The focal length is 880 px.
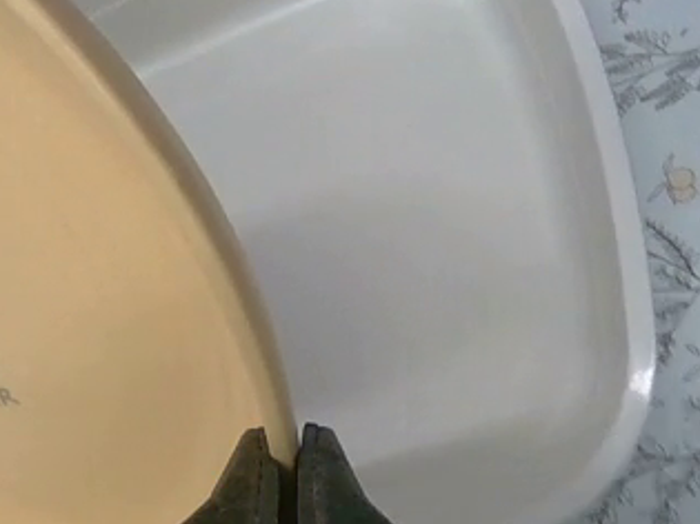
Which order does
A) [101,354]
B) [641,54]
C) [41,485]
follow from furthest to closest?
[641,54], [41,485], [101,354]

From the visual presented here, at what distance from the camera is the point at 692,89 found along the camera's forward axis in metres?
0.34

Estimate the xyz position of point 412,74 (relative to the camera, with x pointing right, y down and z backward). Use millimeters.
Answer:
(26, -80, -387)

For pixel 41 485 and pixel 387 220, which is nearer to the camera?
pixel 41 485

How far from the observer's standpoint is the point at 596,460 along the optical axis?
0.26m

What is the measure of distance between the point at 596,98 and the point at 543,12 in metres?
0.05

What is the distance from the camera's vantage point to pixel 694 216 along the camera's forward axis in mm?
337

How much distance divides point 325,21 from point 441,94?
0.07 metres

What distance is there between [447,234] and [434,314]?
3.4 centimetres

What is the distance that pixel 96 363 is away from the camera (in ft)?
0.54

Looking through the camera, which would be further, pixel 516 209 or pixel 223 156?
pixel 223 156

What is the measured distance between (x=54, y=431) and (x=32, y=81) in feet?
0.26

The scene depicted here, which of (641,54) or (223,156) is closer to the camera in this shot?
(641,54)

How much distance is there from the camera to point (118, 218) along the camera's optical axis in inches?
5.60

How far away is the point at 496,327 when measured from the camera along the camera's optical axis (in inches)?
13.91

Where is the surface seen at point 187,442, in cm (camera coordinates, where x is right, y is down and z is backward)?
(-3.1, 3.4, -16.3)

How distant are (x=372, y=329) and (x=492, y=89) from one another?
0.365 feet

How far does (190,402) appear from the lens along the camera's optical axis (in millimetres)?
157

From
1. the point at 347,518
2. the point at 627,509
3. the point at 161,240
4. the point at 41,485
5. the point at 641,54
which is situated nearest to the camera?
the point at 347,518

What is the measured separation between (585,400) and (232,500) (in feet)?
0.82

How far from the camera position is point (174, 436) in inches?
6.46

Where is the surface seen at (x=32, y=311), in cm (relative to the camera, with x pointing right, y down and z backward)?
(-6.1, 1.0, -16.3)

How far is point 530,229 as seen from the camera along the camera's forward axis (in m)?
0.36
